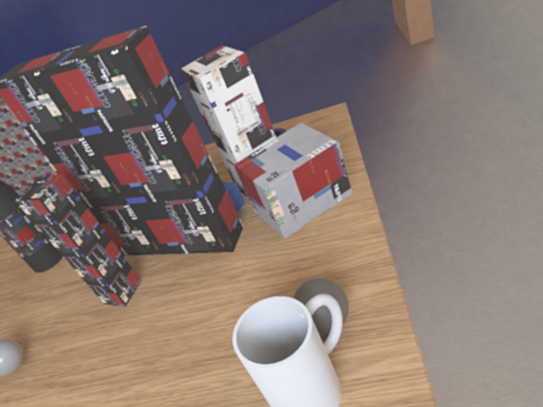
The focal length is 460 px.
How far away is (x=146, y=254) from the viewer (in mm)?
683

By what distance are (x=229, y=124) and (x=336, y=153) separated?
0.476ft

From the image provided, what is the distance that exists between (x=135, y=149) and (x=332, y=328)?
0.302m

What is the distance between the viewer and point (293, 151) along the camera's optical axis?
0.607 m

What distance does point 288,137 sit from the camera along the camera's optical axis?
638 millimetres

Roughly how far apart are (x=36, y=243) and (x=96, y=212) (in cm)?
14.9

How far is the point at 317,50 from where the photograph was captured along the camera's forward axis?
2.702 metres

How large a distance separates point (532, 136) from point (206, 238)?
137.3 cm

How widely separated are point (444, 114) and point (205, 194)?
4.921 ft

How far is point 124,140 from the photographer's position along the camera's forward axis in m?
0.535

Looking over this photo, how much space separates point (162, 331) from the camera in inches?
22.03

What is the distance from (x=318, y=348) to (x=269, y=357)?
0.078 m

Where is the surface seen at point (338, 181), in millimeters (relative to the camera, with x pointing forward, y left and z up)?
(620, -88, 29)

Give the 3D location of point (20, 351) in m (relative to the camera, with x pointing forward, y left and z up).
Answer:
(0.581, 0.327, -0.192)

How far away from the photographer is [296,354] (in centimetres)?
35.4

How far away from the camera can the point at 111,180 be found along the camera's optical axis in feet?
1.931

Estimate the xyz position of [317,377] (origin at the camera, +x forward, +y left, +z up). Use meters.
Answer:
(0.383, -0.038, -0.144)

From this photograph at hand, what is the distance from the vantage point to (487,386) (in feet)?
3.341
